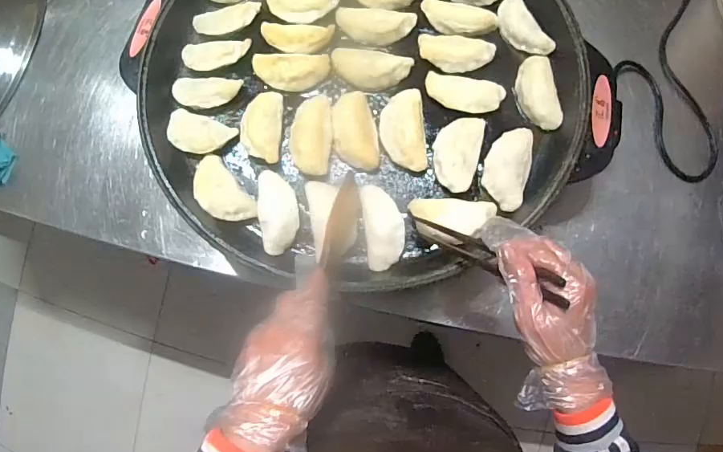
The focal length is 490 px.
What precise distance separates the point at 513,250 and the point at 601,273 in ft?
0.997

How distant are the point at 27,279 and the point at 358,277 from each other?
139.0 cm

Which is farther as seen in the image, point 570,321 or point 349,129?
point 349,129

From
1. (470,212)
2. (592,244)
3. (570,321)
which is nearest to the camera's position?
(570,321)

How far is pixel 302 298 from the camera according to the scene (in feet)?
1.307

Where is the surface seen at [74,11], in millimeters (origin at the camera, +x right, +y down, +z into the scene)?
(-495, -372, 688)

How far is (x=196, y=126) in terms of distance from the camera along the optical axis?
56.8 centimetres

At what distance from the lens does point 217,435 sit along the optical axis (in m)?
0.335

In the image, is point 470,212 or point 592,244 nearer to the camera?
point 470,212

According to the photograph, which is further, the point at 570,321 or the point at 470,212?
the point at 470,212

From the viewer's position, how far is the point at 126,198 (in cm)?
62.8

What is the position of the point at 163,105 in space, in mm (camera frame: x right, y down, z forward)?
(-245, -150, 564)

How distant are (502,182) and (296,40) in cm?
30.6

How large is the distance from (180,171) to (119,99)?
210 mm

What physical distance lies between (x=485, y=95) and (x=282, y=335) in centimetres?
37.1

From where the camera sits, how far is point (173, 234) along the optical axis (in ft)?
2.025

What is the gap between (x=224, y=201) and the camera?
1.785 feet

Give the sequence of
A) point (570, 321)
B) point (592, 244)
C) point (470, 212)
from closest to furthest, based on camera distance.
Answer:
point (570, 321), point (470, 212), point (592, 244)

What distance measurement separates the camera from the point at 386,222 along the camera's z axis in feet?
1.726

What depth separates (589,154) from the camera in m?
0.518

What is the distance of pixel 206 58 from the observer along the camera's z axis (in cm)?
58.6

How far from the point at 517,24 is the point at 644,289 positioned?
0.390 metres

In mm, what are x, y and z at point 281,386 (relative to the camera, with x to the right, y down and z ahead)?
(-59, 119, 348)
